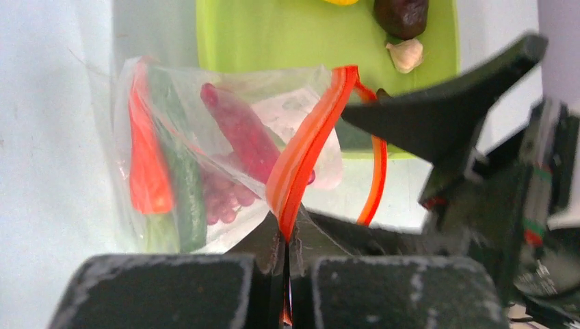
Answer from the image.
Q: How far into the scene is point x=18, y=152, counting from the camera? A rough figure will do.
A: About 0.27 metres.
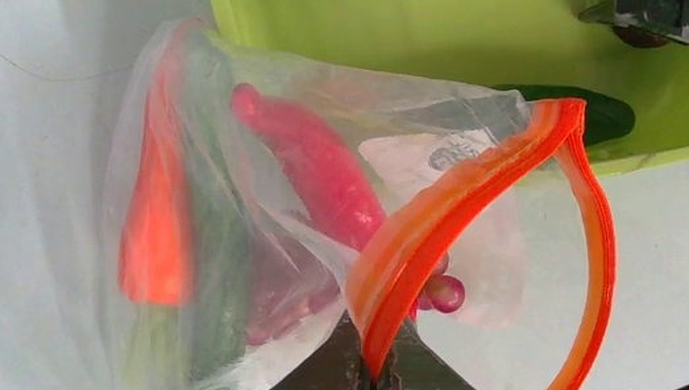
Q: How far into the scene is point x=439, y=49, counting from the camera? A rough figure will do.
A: About 0.37 metres.
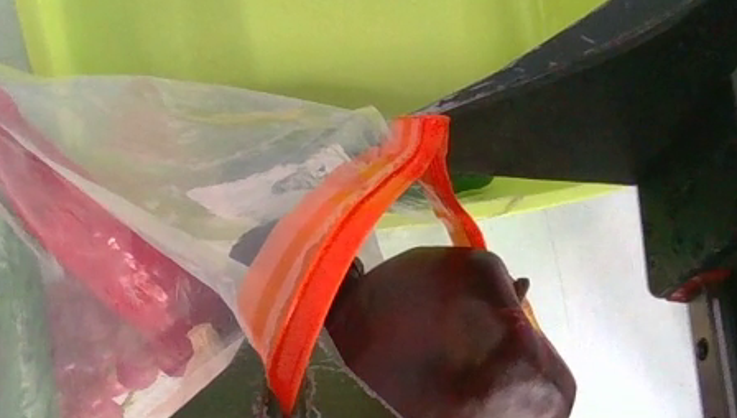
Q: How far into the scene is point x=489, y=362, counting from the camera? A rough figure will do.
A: About 0.20 metres.
